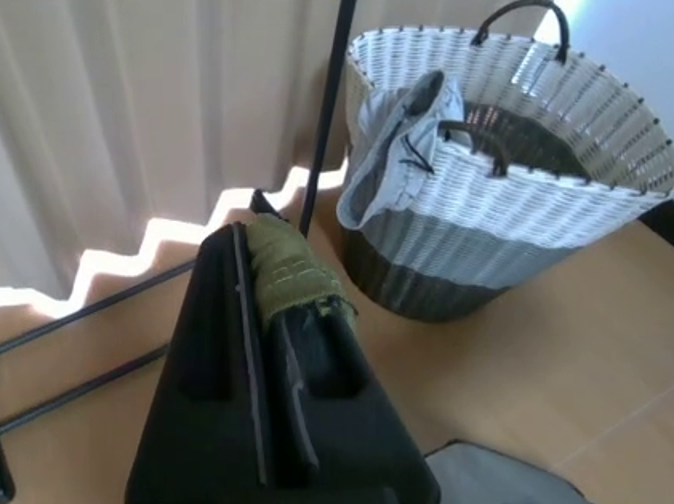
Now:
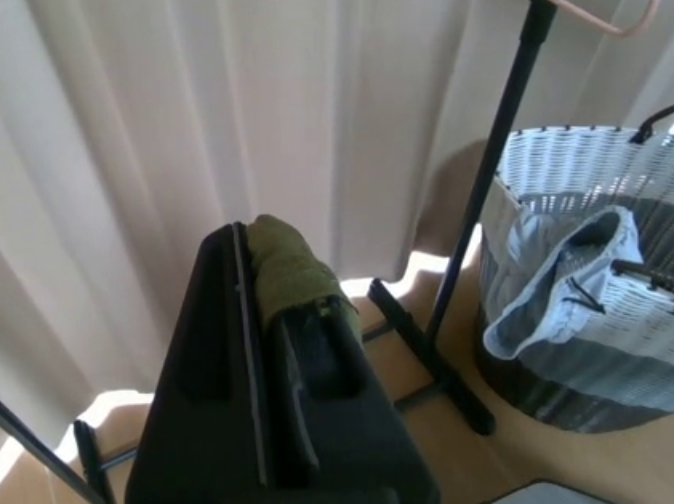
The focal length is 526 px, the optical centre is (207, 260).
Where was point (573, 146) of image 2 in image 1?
[426, 48]
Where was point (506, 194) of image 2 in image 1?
[359, 75]
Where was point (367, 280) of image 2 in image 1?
[249, 191]
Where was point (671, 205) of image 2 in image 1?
[505, 110]
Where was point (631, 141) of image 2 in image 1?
[472, 44]
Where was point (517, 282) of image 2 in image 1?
[365, 153]
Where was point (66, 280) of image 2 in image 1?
out of view
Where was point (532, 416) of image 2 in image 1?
[388, 309]
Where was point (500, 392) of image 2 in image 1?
[362, 288]
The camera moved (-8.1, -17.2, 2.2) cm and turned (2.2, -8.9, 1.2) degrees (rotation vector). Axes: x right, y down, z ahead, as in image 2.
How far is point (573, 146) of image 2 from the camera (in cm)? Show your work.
Same point in image 1: (426, 48)
Lens distortion: small
Without the rotation = (426, 48) rotated by (-2.2, 8.9, -1.2) degrees = (520, 49)
Disparity in y = 49 − 146 = -97 px
Pixels from centre = 49 − 260 = -211 px
Depth = (focal length × move down − pixels from centre × move ahead) ÷ disparity = (526 × (-17.2) − (-211) × 2.2) ÷ (-97) = (-9047.2 − (-464.2)) ÷ (-97) = -8583 ÷ (-97) = 88.5 cm
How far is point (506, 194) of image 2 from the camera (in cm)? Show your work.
Same point in image 1: (359, 75)
Lens distortion: small
Without the rotation = (359, 75) rotated by (-2.2, 8.9, -1.2) degrees = (446, 83)
Disparity in y = 83 − 194 = -111 px
Pixels from centre = 83 − 260 = -177 px
Depth = (focal length × move down − pixels from centre × move ahead) ÷ disparity = (526 × (-17.2) − (-177) × 2.2) ÷ (-111) = (-9047.2 − (-389.4)) ÷ (-111) = -8657.8 ÷ (-111) = 78.0 cm
